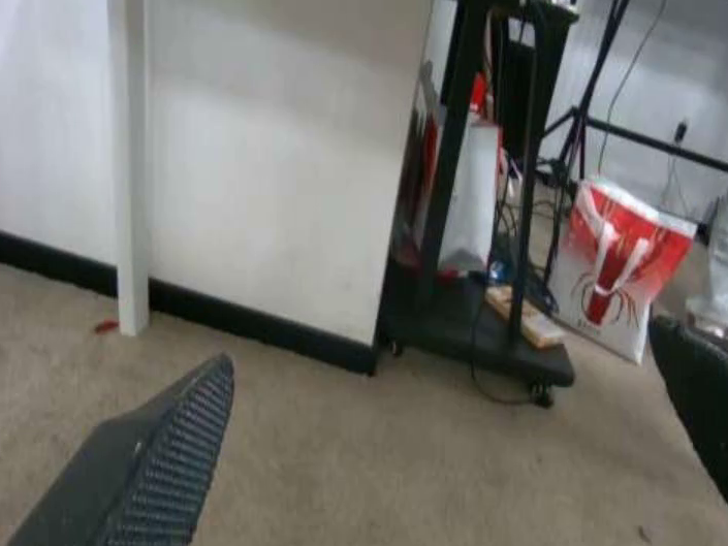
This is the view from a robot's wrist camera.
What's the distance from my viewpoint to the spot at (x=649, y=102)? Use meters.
2.632 m.
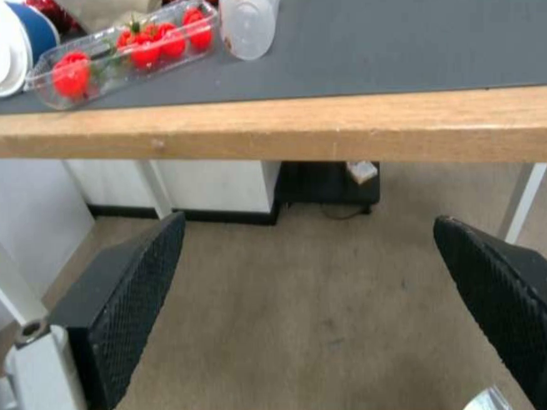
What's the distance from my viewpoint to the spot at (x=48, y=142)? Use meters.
0.299 m.
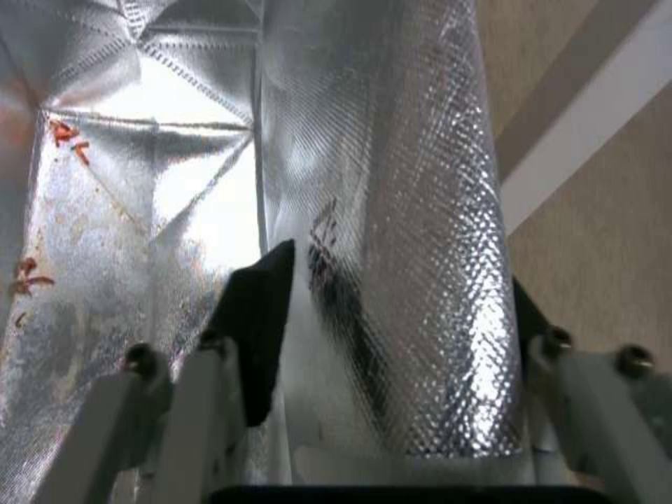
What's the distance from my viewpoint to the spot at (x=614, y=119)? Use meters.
0.166 m.
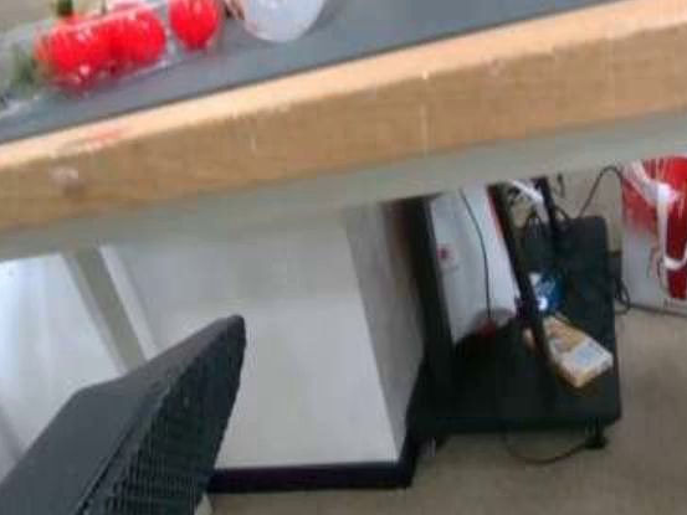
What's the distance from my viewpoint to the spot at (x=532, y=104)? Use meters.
0.182 m.
